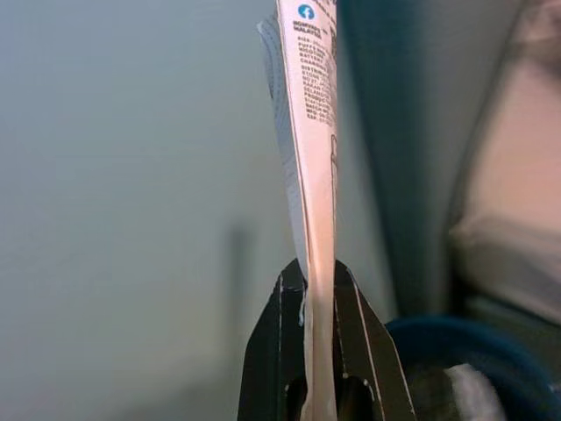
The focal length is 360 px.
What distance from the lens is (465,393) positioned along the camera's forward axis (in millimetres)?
545

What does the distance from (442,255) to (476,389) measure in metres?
0.22

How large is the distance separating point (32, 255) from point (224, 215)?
130 millimetres

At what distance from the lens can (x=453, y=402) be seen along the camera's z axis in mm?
541

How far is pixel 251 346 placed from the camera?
0.243 feet

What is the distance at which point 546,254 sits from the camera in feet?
1.41

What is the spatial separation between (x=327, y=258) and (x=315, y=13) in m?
0.06

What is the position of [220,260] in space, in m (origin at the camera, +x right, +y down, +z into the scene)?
(-0.050, 0.040, 0.282)

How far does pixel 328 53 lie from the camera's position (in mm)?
94

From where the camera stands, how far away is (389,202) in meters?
0.44

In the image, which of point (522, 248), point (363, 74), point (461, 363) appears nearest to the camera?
point (363, 74)

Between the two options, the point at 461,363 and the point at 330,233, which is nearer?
the point at 330,233

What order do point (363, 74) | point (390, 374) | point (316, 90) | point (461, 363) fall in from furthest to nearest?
point (461, 363) → point (363, 74) → point (316, 90) → point (390, 374)

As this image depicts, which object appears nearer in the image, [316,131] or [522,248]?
[316,131]

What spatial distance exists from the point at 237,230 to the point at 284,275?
0.21m

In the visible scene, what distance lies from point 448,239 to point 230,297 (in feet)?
1.11

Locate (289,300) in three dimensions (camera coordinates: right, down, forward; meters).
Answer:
(0.001, 0.020, 0.079)

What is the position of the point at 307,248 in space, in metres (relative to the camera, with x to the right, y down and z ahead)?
(0.005, 0.008, 0.075)

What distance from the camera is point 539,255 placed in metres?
0.43

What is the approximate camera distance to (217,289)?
0.29 metres

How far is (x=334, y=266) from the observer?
0.08 meters

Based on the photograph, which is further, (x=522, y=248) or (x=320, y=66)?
(x=522, y=248)
